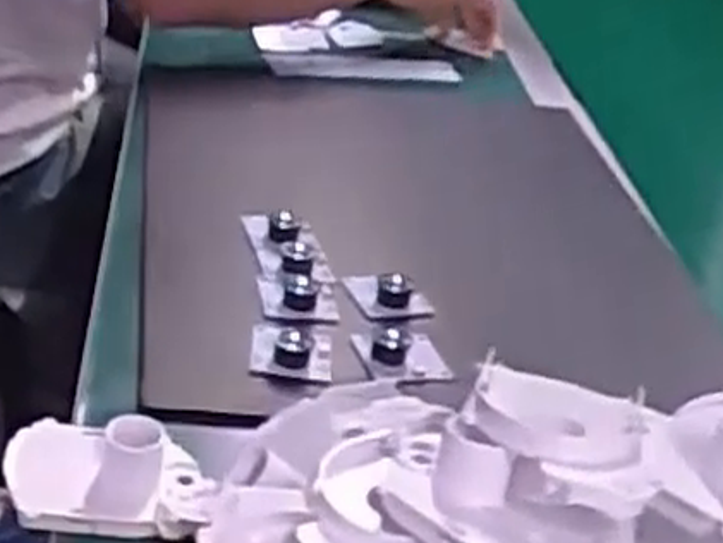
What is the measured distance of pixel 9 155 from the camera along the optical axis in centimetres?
116.3

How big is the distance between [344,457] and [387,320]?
23.7 centimetres

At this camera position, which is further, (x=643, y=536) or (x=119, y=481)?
(x=119, y=481)

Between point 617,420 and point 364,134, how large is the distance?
60.9cm

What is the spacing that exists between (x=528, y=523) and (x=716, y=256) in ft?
4.230

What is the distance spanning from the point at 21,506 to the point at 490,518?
21.2 cm

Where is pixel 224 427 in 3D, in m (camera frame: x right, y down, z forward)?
(-0.070, 0.079, 0.656)

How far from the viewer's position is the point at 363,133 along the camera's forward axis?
108.7 cm

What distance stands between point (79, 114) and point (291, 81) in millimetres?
237

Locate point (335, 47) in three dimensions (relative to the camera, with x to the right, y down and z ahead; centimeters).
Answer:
(-2.3, -19.8, 114.1)

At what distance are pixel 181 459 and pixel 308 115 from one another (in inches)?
19.70

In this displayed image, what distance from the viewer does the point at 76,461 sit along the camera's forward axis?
59.1cm

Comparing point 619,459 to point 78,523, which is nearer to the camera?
point 619,459

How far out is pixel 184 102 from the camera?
1059 mm

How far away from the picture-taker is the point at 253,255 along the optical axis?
80.3cm

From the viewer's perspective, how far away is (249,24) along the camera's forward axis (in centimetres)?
105.1

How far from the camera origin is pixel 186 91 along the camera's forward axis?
3.454 ft

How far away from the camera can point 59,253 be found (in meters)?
1.217

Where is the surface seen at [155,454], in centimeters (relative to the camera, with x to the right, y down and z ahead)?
(-9.3, 8.2, 58.1)

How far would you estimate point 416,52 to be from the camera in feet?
3.915
